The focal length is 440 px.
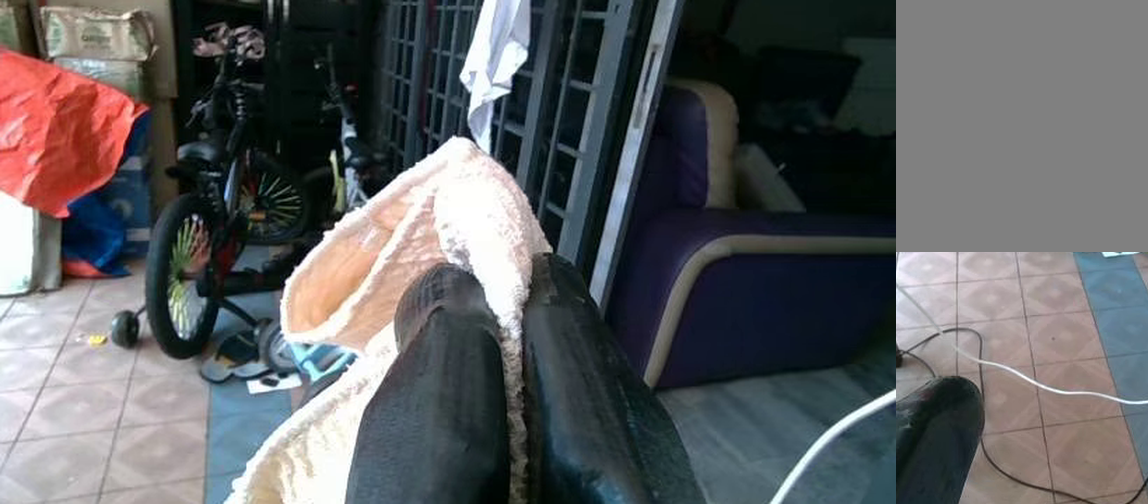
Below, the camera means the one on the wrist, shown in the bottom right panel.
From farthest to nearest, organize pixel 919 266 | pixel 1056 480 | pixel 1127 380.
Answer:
pixel 919 266, pixel 1127 380, pixel 1056 480

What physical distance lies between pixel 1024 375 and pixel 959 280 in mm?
435

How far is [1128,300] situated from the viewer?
50.32 inches

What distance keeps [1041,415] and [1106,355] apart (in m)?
0.249

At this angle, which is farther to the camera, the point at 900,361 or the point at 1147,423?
the point at 900,361

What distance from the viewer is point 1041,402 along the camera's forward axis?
106.4 centimetres

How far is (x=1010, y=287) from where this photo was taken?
135.2 centimetres

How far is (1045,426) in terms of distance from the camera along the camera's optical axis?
102.1cm

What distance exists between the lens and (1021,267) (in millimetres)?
1413

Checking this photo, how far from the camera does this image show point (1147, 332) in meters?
1.188

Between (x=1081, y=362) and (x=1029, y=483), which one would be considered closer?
(x=1029, y=483)

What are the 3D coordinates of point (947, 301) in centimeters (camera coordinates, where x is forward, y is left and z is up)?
(132.8, 20.8, 22.0)

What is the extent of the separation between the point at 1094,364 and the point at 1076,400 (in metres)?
0.123

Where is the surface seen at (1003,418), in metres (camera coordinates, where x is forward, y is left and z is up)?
(1.044, 0.037, -0.095)

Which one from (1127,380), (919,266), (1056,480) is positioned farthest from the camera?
(919,266)

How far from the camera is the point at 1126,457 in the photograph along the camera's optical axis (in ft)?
3.122

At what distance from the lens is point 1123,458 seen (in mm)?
950

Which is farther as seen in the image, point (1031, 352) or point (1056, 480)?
point (1031, 352)

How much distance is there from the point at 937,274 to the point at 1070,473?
31.09 inches

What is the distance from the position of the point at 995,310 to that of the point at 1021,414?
37.5 cm

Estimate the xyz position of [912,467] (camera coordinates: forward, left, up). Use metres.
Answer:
(0.069, 0.016, -0.013)

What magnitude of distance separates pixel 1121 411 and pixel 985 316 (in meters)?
0.484

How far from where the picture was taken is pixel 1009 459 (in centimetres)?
97.8
